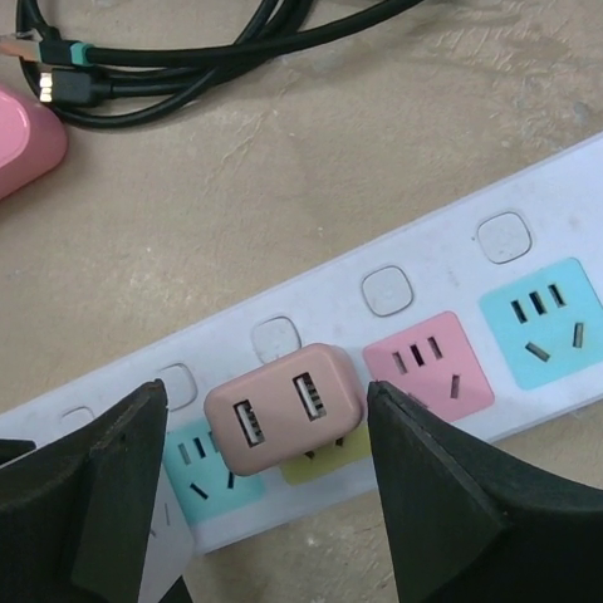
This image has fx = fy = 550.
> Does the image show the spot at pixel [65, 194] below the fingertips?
no
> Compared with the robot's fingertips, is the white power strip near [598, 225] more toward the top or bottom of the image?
top
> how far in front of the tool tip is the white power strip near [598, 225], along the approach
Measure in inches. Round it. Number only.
2
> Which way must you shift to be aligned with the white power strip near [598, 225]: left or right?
right
